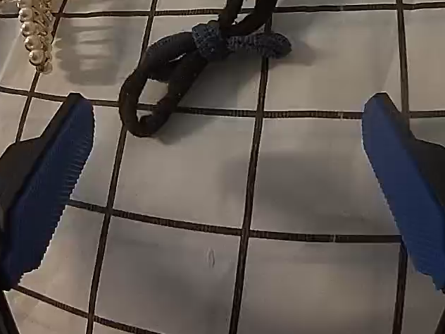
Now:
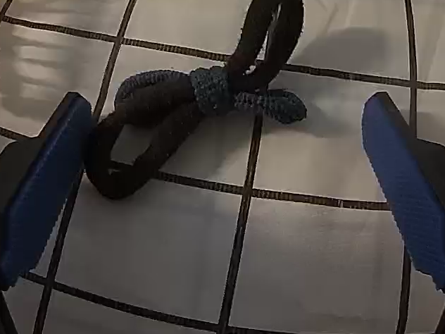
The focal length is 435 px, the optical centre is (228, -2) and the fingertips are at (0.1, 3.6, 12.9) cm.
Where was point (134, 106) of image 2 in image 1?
[150, 64]
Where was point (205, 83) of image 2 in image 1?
[203, 35]
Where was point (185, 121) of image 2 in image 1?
[191, 66]
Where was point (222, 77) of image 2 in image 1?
[216, 28]
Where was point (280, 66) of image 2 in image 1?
[271, 10]
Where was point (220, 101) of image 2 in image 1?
[216, 46]
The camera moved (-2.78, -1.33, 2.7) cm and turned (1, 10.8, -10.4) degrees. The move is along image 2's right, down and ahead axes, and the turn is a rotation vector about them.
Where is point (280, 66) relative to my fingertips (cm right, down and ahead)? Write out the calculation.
Match in image 1: (271, 10)
Lens distortion: small
With the camera's turn undone = (271, 10) rotated by (-1, -10.8, 10.4) degrees = (186, 18)
Disparity in x = 186 - 280 = -94 px
Pixels from centre = 186 - 228 = -42 px
Depth = (focal length * move right - pixels from centre * move ahead) / disparity = (435 * (-2.78) - (-42) * 2.7) / (-94) = (-1209.3 - (-113.4)) / (-94) = -1095.9 / (-94) = 11.7 cm
Right of the camera = (x - centre x) * depth / focal length = (280 - 228) * 11.7 / 435 = 1.4 cm
Down from the camera = (y - centre y) * depth / focal length = (66 - (-2)) * 11.7 / 435 = 1.8 cm
From the fingertips = (right, down, depth) - fingertips = (1.4, 1.8, 11.7) - (0.1, 3.6, 12.9) = (1.3, -1.8, -1.2) cm
Between the fingers? no
